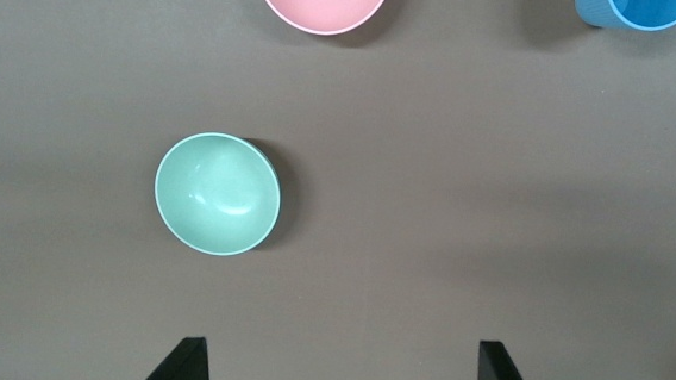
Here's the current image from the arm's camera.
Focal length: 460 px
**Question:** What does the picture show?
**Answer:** A mint green bowl sits on a plain grey surface, with a pink bowl and a blue container partly visible at the top edge and two dark gripper fingers at the bottom.

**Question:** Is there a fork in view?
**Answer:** No, there's no fork.

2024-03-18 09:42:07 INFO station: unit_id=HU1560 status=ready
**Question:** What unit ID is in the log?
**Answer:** The unit ID in the log is HU1560.

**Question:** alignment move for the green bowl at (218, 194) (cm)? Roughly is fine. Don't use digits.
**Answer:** left: seventeen centimetres / up: zero centimetres

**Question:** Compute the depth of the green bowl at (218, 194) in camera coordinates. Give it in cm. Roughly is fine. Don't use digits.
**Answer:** fifty-four centimetres

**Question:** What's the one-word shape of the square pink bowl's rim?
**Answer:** Round

